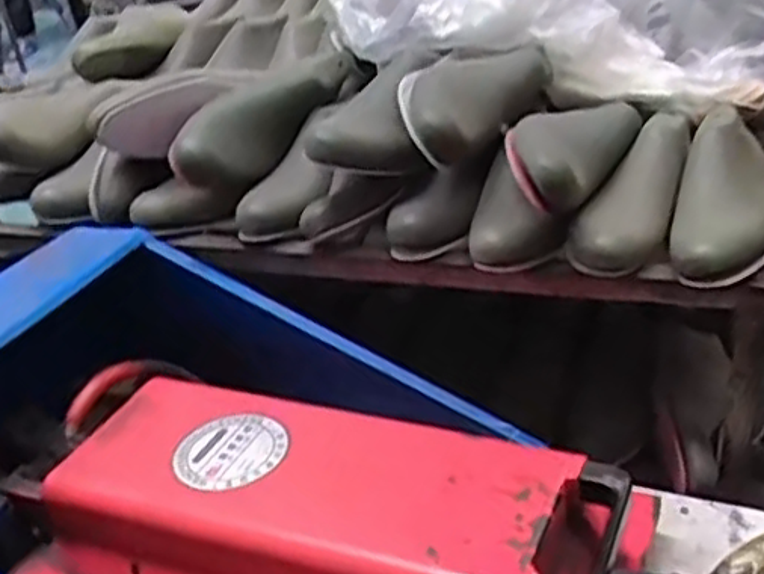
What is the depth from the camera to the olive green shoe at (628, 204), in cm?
83.4
